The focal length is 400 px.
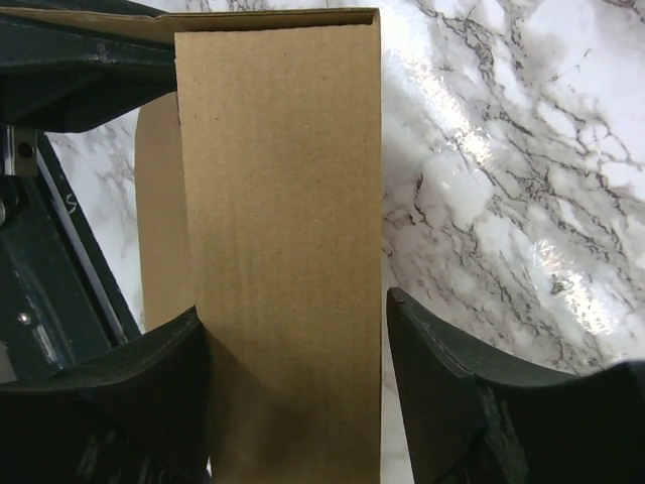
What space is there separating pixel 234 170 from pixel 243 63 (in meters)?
0.03

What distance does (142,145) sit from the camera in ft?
0.97

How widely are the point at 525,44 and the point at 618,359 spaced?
0.17m

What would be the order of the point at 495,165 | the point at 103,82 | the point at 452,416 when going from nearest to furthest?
the point at 452,416 < the point at 103,82 < the point at 495,165

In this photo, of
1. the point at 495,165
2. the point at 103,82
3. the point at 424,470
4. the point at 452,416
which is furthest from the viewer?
the point at 495,165

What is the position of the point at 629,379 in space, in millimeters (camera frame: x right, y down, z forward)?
(26, 12, 33)

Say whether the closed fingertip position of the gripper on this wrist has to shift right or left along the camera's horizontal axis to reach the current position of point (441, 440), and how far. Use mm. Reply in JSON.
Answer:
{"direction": "right", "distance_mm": 28}

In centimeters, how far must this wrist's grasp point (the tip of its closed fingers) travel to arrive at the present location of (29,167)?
12.0

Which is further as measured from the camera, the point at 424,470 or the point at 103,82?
the point at 103,82

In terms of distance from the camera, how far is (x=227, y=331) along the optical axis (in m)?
0.11

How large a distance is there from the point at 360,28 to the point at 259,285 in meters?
0.07

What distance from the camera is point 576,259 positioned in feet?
0.66

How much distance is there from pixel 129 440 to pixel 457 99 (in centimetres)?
21.5

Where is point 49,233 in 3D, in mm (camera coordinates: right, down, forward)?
(-241, -9, 343)

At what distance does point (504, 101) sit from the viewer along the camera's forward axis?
0.682 ft

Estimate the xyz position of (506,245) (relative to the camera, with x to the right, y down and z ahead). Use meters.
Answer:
(0.098, 0.001, 0.213)

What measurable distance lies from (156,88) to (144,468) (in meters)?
0.12

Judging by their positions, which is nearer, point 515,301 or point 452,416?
point 452,416

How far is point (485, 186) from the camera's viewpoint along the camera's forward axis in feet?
0.70

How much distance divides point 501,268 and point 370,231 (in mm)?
141

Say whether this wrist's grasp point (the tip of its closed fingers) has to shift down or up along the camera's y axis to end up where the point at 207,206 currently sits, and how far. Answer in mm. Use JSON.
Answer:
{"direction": "up", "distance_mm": 29}

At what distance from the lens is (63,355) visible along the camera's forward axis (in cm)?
34.5

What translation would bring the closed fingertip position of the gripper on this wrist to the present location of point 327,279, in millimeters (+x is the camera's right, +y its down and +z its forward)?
(7, -10, -44)

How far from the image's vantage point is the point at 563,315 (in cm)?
20.5

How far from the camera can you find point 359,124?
9.9 centimetres

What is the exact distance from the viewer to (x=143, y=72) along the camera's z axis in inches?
4.62

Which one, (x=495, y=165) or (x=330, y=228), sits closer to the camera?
(x=330, y=228)
